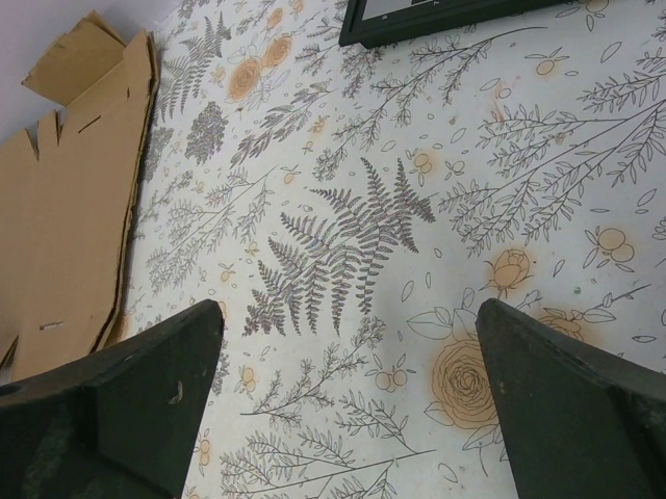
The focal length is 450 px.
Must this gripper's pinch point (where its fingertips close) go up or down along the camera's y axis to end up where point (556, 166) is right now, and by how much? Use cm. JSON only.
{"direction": "up", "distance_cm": 5.9}

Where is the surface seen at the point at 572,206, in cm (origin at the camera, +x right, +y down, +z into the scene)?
(11.0, -2.0, 20.0)

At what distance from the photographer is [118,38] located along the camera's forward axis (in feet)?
1.78

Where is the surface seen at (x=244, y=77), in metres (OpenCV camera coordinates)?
(-0.077, -0.150, 0.395)

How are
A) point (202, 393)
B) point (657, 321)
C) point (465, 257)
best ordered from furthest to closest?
1. point (465, 257)
2. point (657, 321)
3. point (202, 393)

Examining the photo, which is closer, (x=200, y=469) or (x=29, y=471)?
(x=29, y=471)

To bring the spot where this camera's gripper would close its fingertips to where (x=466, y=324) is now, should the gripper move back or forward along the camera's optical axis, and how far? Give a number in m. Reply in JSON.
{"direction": "forward", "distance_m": 0.068}

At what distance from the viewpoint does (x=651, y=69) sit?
0.19 m

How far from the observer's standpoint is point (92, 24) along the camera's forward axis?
52.3 centimetres

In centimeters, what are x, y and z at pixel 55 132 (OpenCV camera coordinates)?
(-38.7, -16.4, 64.2)

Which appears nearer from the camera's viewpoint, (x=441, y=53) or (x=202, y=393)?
(x=202, y=393)

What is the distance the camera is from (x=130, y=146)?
47.9 cm

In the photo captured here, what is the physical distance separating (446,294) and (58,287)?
0.47 m

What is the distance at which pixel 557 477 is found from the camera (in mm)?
90

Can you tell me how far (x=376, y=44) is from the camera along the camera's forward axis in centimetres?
29.6

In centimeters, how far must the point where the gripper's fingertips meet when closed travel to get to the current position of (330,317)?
12.3

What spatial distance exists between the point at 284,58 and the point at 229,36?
9.9 cm

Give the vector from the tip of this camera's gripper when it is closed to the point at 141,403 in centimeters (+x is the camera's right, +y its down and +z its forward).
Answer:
(-4.5, 1.2, -5.5)

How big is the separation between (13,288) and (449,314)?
24.04 inches

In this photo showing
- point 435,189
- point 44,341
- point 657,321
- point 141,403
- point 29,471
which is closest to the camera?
point 29,471

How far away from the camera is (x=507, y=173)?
0.22 m

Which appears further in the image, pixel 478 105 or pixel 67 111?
pixel 67 111

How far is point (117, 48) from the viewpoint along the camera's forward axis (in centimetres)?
54.9

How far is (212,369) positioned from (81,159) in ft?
1.73

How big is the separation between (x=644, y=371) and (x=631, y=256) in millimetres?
120

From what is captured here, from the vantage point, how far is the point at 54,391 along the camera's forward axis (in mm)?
75

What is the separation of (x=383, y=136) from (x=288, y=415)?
18.0cm
